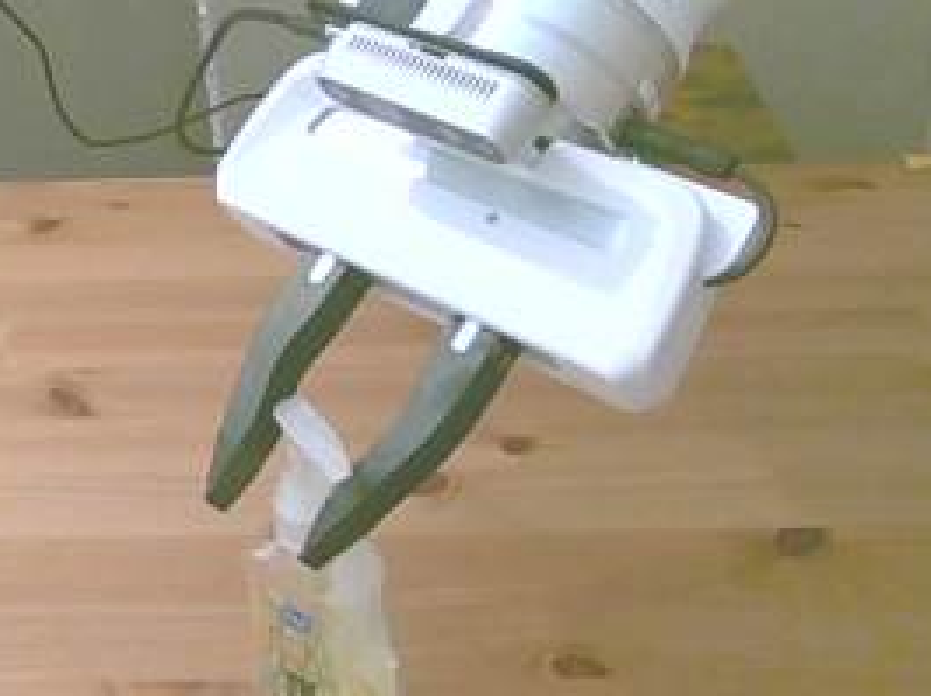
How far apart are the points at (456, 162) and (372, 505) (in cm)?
12.9
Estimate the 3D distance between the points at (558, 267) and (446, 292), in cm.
4.1
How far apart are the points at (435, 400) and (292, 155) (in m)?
0.123
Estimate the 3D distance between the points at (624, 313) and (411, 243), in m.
0.085
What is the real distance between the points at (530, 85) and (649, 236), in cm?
6.8
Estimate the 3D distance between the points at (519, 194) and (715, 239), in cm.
7.0
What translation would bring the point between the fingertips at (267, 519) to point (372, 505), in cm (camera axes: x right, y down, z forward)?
3.7, -0.7, -1.1
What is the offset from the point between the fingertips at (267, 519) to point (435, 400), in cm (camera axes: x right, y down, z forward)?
5.9, -4.4, -1.8
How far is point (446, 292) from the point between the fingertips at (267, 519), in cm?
10.3
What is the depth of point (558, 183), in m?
0.485
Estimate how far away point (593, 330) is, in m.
0.451
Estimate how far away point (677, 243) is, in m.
0.453
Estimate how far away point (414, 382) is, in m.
0.477
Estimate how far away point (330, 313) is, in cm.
50.9
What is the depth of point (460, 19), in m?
0.504
